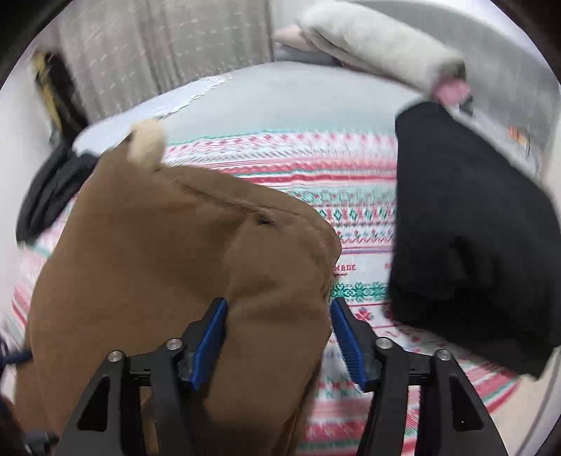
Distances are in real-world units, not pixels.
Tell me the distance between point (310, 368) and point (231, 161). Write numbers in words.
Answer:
twenty-six centimetres
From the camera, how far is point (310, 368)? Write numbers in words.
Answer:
ten centimetres
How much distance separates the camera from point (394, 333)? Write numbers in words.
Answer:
thirteen centimetres
